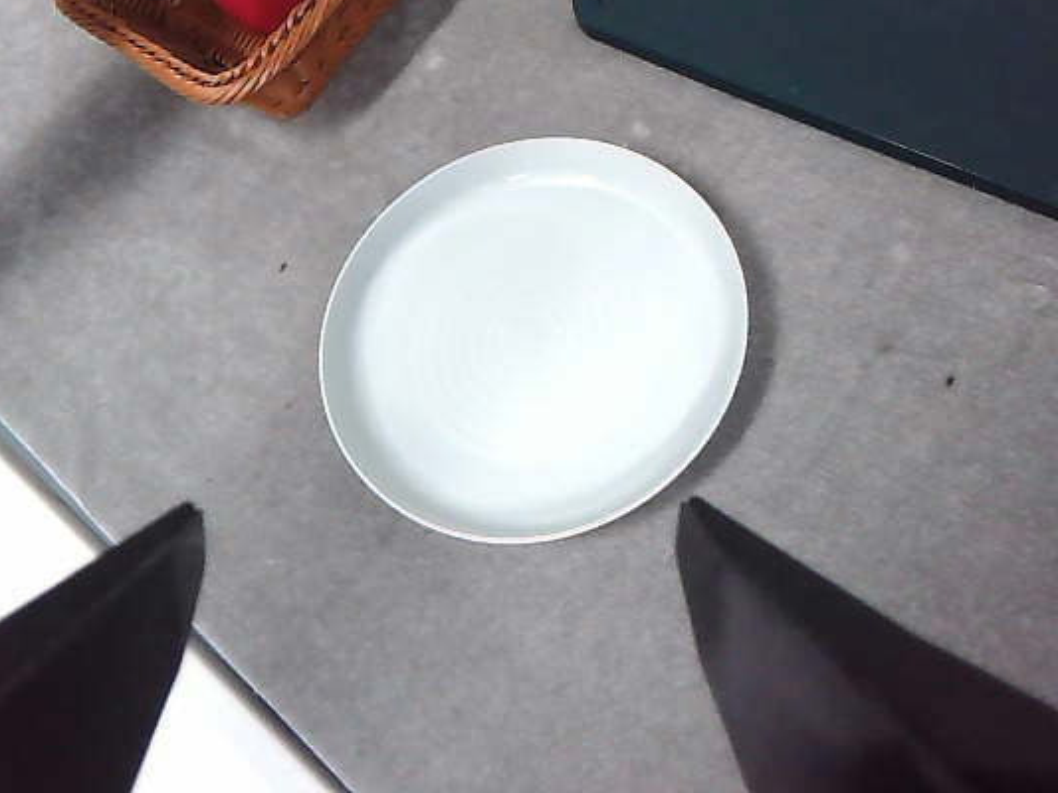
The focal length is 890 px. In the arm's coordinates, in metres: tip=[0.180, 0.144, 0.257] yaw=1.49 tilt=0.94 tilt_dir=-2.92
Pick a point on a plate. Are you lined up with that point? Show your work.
Plate: at (531, 347)
Spot straight below the gripper: (684, 712)
Offset right in the picture ≈ -0.045 m
Offset up in the picture ≈ 0.144 m
Picture right, in the arm's axes = (cos(yaw), sin(yaw)) = (cos(1.49), sin(1.49)) = (0.081, 0.997)
Picture up, in the arm's axes = (-sin(yaw), cos(yaw)) = (-0.997, 0.081)
Move = offset right × picture right + offset up × picture up = -0.045 × (0.081, 0.997) + 0.144 × (-0.997, 0.081) = (-0.147, -0.033) m
New position = tip + move = (0.180, 0.144) + (-0.147, -0.033) = (0.033, 0.111) m
Length of the move = √((-0.147)² + (-0.033)²) = 0.151 m
Lined up (within 0.02 m)? 0.151 ≥ 0.02, so no
